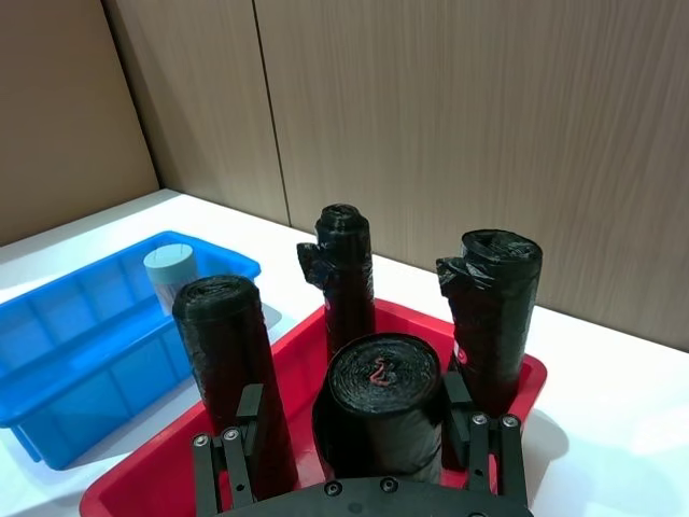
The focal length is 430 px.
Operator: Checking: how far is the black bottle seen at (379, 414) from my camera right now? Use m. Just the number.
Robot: 0.145
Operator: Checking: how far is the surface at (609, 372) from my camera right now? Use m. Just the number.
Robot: 0.366
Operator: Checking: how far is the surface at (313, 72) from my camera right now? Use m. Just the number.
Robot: 0.520
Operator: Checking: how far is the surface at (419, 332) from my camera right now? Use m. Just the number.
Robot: 0.333
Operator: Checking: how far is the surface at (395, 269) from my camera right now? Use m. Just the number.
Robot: 0.544
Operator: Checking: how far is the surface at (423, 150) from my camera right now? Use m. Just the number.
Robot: 0.465
